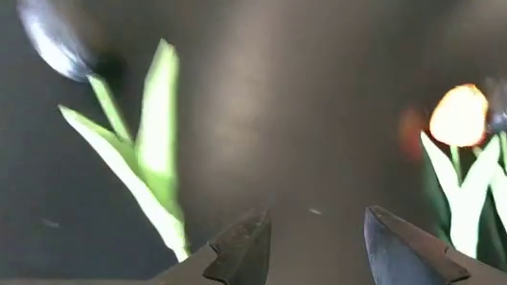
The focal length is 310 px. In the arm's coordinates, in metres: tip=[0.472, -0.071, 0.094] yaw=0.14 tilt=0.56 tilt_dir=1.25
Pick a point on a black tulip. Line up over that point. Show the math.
Black tulip: pixel (51, 40)
Spot straight below the gripper: (269, 218)
Gap right in the picture ≈ -0.114 m
Gap up in the picture ≈ 0.085 m
Picture right, in the arm's axes = (cos(yaw), sin(yaw)) = (cos(0.14), sin(0.14)) = (0.990, 0.140)
Picture up, in the arm's axes = (-sin(yaw), cos(yaw)) = (-0.140, 0.990)
Move = gap right · picture right + gap up · picture up = -0.114 · (0.990, 0.140) + 0.085 · (-0.140, 0.990) = (-0.125, 0.068) m
Goal = tip + move = (0.472, -0.071) + (-0.125, 0.068) = (0.347, -0.003) m
Distance to move = √((-0.125)² + 0.068²) = 0.142 m
Lined up to begin with (within 0.02 m)? 0.142 ≥ 0.02, so no
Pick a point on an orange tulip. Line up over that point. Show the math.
Orange tulip: pixel (460, 113)
Spot straight below the gripper: (269, 218)
Gap right in the picture ≈ 0.133 m
Gap up in the picture ≈ 0.072 m
Picture right, in the arm's axes = (cos(yaw), sin(yaw)) = (cos(0.14), sin(0.14)) = (0.990, 0.140)
Picture up, in the arm's axes = (-sin(yaw), cos(yaw)) = (-0.140, 0.990)
Move = gap right · picture right + gap up · picture up = 0.133 · (0.990, 0.140) + 0.072 · (-0.140, 0.990) = (0.122, 0.090) m
Goal = tip + move = (0.472, -0.071) + (0.122, 0.090) = (0.594, 0.019) m
Distance to move = √(0.122² + 0.090²) = 0.152 m
Lined up to begin with (within 0.02 m)? 0.152 ≥ 0.02, so no
